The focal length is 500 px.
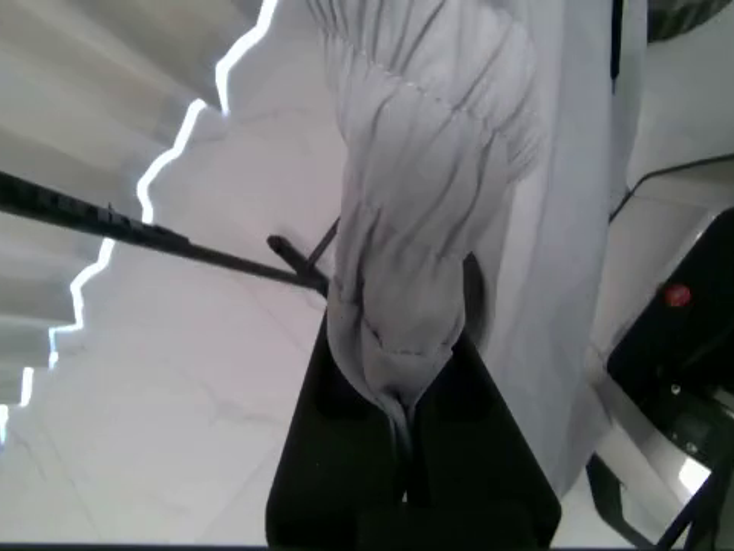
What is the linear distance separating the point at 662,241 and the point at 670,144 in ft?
1.169

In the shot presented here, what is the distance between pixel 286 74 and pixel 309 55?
0.079 m

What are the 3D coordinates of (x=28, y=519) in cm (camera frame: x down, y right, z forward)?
(74.5, -103.2, 143.7)

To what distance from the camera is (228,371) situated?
1245 millimetres

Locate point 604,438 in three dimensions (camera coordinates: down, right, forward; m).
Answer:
(0.220, 0.319, 0.683)

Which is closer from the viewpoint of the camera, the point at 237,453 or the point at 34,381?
the point at 237,453

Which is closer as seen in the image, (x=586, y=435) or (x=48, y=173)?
(x=586, y=435)

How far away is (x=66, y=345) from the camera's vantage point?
1.498m

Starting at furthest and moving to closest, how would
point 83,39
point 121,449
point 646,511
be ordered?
point 121,449, point 83,39, point 646,511

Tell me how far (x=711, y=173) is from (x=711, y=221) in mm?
65

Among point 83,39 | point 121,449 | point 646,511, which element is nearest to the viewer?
point 646,511

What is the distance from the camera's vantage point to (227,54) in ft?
4.549

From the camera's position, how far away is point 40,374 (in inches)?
59.76

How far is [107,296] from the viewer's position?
57.57 inches

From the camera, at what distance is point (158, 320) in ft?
4.494

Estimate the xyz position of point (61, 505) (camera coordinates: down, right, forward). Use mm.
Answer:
(678, -897, 1394)

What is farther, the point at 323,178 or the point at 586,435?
the point at 323,178

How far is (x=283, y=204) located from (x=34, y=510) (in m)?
1.209

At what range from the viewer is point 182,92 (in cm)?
132.8

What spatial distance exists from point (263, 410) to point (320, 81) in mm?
831

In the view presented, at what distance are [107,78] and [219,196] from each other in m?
0.395

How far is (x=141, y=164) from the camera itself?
1.421 meters

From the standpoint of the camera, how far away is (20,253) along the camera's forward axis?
4.241ft
